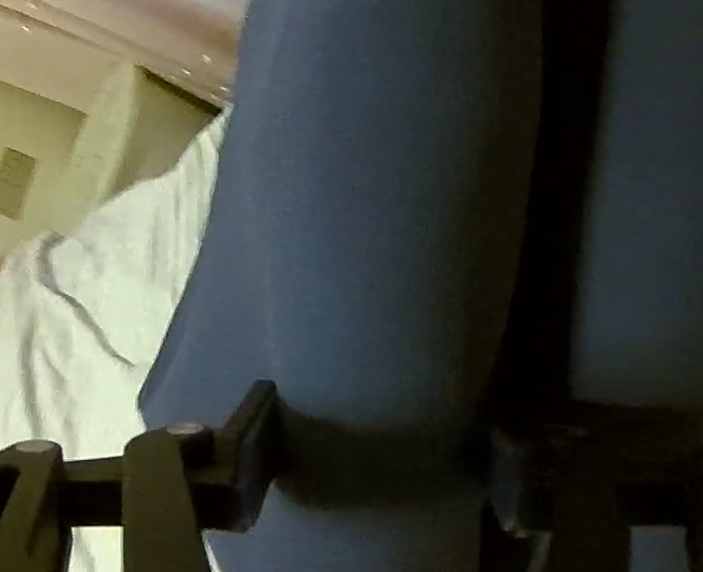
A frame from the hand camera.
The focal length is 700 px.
[request] Is pixel (625, 343) less than 0.073 m away from where the picture was taken? (Y/N)
[reply] N
[request] Which lies at the greater depth: pixel (47, 347) or pixel (388, 345)?
[reply] pixel (47, 347)
[request] what is distance of pixel (432, 156) to the camera
(Unit: m)
[reply] 0.117
[request] Any idea how far pixel (105, 104) is from pixel (388, 345)? (Unit: m)
[reply] 1.486
[request] What's the range from the camera to pixel (96, 151)? (Unit: m)
[reply] 1.380
[request] closer to camera: pixel (699, 378) or pixel (105, 104)?
[reply] pixel (699, 378)
